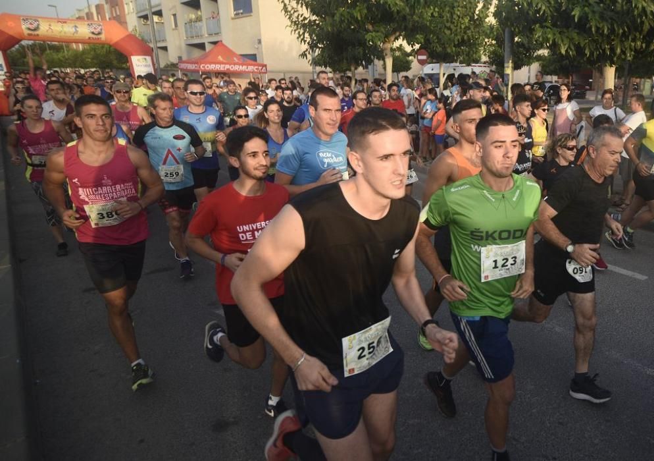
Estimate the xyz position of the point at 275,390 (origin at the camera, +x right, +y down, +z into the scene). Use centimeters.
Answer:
(-34, 106, 316)

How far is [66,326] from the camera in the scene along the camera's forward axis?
15.2 feet

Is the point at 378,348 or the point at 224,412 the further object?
the point at 224,412

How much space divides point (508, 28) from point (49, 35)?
23.8 metres

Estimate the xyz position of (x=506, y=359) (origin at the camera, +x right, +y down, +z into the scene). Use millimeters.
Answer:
(932, 669, 2488)

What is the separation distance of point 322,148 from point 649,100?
103 feet

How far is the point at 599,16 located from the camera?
820 centimetres

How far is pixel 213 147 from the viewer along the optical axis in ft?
22.3

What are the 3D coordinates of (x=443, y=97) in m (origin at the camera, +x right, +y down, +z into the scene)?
(2.90, -3.31, 11.95)

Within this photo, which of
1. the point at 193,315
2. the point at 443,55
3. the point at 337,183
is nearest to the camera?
the point at 337,183

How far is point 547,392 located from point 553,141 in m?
3.06

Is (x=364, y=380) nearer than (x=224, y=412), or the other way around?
(x=364, y=380)

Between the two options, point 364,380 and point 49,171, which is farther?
point 49,171

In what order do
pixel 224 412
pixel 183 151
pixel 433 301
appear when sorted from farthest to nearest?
pixel 183 151
pixel 433 301
pixel 224 412

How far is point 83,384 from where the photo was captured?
3654 mm

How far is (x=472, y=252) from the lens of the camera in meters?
2.66

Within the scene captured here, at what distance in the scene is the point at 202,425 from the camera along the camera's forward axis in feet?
10.3

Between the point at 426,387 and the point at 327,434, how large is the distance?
1.57 m

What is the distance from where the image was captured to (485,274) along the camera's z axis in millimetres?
2611

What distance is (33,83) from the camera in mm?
19719

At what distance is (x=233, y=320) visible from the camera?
10.1 ft

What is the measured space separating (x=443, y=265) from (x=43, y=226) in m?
7.45

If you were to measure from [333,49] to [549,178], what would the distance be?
11488 millimetres
